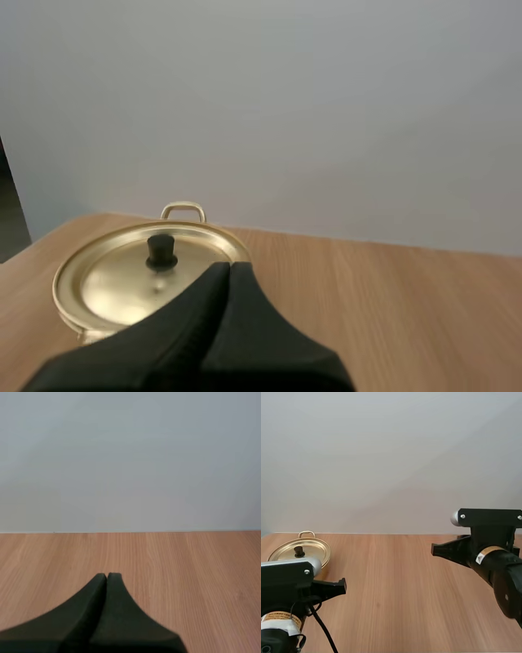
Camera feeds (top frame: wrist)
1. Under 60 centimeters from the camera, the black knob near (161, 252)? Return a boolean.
True
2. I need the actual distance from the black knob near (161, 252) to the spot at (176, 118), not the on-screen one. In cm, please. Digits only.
24.9
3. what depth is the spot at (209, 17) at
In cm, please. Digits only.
39.9
